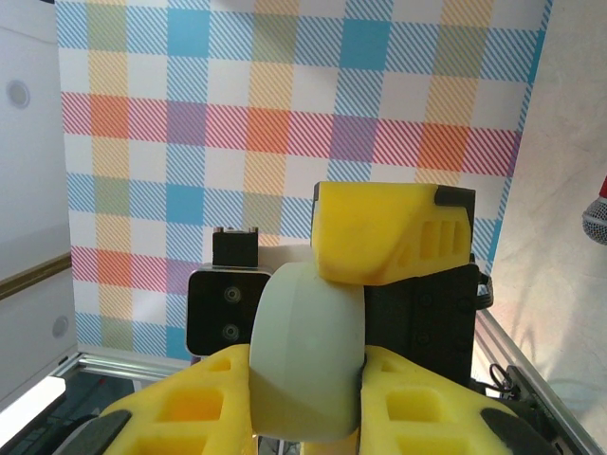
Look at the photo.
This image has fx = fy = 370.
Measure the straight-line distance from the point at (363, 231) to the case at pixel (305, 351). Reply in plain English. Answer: Going straight from the point at (363, 231) to the case at pixel (305, 351) covers 32 millimeters.
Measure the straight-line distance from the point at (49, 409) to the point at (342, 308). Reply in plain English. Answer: Going straight from the point at (49, 409) to the point at (342, 308) covers 931 millimeters.
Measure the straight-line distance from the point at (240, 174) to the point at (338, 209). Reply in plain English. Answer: Going straight from the point at (240, 174) to the point at (338, 209) covers 720 millimeters.
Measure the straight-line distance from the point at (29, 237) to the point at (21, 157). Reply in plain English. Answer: Going straight from the point at (29, 237) to the point at (21, 157) covers 444 millimeters.
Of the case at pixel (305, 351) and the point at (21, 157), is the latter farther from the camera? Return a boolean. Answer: true
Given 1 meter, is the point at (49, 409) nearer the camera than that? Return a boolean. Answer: true
